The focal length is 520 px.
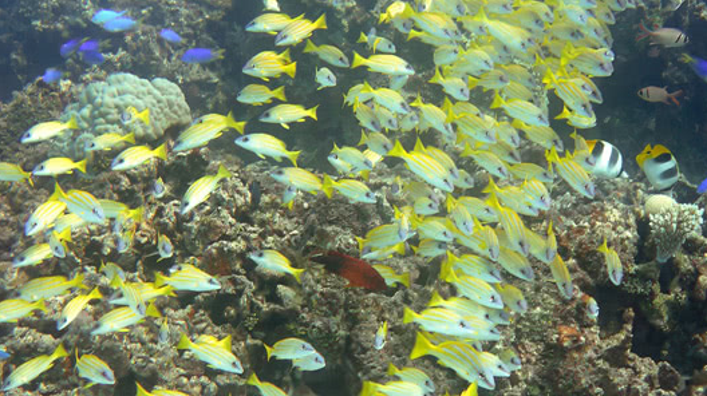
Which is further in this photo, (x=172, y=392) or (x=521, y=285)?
(x=521, y=285)

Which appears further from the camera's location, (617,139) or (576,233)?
(617,139)

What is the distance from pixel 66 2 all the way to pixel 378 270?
987 centimetres

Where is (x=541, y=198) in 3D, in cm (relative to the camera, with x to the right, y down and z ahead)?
(164, -1, 447)

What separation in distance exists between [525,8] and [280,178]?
12.6 feet

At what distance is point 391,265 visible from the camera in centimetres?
501

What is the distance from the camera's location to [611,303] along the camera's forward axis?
16.5 ft

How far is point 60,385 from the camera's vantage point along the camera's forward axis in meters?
4.47

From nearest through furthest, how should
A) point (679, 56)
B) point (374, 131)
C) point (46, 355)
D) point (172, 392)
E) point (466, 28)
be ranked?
point (172, 392), point (46, 355), point (374, 131), point (466, 28), point (679, 56)

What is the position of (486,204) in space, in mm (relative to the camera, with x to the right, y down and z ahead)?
(1107, 35, 4276)

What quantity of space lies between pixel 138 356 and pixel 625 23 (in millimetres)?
8374

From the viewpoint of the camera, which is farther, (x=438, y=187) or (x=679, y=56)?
(x=679, y=56)

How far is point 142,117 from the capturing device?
607cm

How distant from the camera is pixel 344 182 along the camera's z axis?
4498 millimetres

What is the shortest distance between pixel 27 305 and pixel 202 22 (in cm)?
631

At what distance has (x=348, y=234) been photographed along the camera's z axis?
196 inches

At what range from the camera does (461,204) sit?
4.27 metres

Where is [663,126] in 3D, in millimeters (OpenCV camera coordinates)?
(4979, -1163, 8089)

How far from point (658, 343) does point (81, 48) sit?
32.6 ft

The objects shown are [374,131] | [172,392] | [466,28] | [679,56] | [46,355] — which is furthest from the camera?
[679,56]

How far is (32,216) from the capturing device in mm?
4259

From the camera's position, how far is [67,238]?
4958mm

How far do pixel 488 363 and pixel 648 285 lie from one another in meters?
2.33
